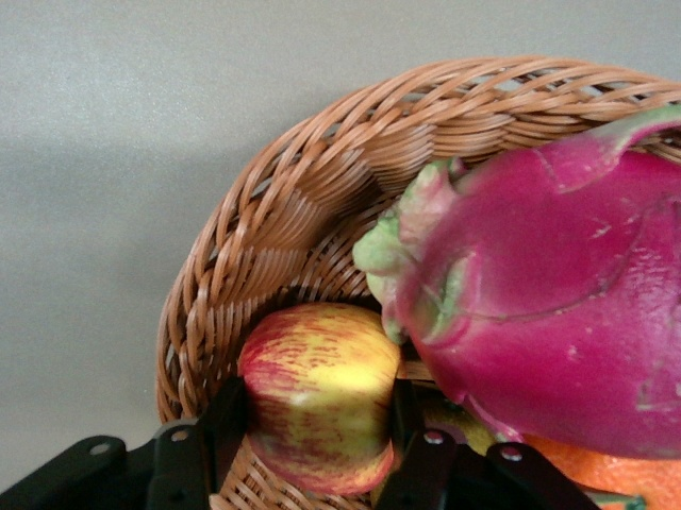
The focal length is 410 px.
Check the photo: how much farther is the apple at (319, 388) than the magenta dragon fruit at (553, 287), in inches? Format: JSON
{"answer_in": 1.0}

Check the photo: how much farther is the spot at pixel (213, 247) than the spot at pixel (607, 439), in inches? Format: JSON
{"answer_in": 1.1}

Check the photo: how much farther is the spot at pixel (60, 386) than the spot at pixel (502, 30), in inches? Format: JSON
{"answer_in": 1.4}

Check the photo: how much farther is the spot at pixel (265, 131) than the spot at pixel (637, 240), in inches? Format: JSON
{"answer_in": 3.6}

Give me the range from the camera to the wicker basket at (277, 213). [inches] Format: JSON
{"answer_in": 5.4}

